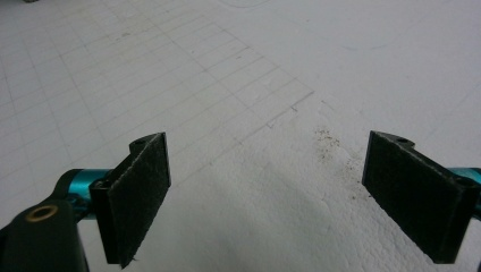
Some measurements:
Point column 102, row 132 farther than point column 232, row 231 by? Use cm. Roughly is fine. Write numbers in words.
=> five centimetres
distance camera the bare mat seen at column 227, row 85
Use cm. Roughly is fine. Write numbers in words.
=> twenty centimetres
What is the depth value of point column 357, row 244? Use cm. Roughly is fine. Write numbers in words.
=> twelve centimetres
